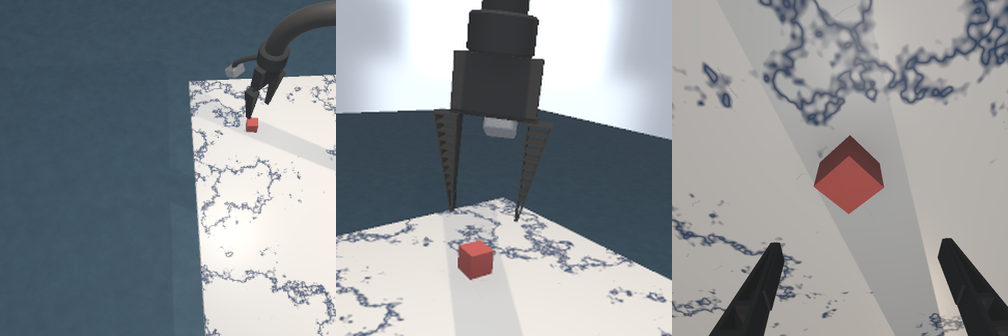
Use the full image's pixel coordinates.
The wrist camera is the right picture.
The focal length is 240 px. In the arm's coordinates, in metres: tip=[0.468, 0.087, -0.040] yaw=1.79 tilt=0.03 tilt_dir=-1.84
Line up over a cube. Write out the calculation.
Cube: at (848, 175)
Going straight down, the gripper lands at: (859, 190)
Offset right in the image: about -0.008 m
Offset up in the image: about 0.012 m
Image right, in the arm's axes = (cos(yaw), sin(yaw)) = (cos(1.79), sin(1.79)) = (-0.217, 0.976)
Image up, in the arm's axes = (-sin(yaw), cos(yaw)) = (-0.976, -0.217)
Move = offset right * image right + offset up * image up = -0.008 * (-0.217, 0.976) + 0.012 * (-0.976, -0.217) = (-0.010, -0.010) m
Target = tip + move = (0.468, 0.087) + (-0.010, -0.010) = (0.458, 0.077) m
Distance to move = sqrt((-0.010)^2 + (-0.010)^2) = 0.014 m
Lined up before moving (within 0.02 m)? 0.014 < 0.02, so yes
